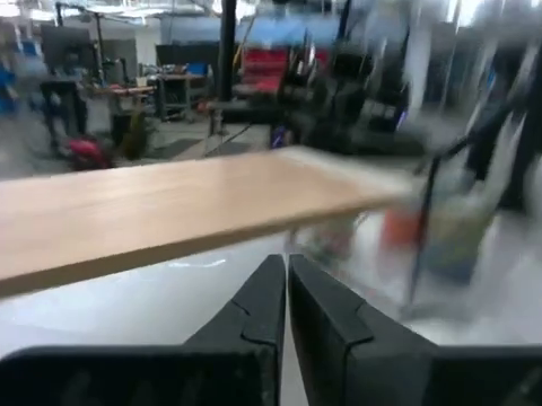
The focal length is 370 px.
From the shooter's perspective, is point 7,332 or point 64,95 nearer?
point 7,332

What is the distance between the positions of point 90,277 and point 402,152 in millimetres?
992

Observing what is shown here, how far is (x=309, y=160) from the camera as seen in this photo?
415mm

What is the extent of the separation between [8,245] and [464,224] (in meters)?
0.44

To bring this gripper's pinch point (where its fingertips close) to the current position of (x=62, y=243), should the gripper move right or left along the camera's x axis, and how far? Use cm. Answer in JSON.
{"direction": "left", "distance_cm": 12.6}

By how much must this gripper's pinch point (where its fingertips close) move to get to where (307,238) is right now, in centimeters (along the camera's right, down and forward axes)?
(4.8, 3.2, 43.0)

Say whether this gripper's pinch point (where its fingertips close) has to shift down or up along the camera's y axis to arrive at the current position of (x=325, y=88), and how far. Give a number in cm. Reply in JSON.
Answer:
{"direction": "up", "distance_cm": 19.0}

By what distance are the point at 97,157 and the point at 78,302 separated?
3.43 meters

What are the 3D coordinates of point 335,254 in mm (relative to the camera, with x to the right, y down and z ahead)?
(88, 70, 506)

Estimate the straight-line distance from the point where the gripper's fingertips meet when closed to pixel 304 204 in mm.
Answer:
172

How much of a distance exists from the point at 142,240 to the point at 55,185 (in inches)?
6.01

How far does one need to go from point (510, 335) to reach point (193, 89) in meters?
5.93

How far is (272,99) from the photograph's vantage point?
1.14m

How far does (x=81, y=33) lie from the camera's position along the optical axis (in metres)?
3.64

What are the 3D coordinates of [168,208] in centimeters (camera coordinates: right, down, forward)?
(-7.5, 0.4, 26.4)

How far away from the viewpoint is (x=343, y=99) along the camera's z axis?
0.54 meters

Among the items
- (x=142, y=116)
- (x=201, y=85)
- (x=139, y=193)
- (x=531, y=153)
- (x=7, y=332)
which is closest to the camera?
(x=139, y=193)

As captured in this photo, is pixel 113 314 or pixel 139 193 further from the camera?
pixel 113 314

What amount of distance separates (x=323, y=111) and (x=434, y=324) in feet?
1.09

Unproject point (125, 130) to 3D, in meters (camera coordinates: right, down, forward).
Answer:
(-1.686, -0.844, 4.155)

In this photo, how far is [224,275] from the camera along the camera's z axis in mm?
457

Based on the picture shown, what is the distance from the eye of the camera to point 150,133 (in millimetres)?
5031

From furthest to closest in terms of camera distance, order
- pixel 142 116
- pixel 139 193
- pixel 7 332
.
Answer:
pixel 142 116
pixel 7 332
pixel 139 193

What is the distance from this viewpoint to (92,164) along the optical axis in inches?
137.26

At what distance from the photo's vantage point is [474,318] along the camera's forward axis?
39.1 cm

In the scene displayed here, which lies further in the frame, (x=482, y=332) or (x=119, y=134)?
(x=119, y=134)

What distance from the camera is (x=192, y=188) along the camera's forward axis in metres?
0.31
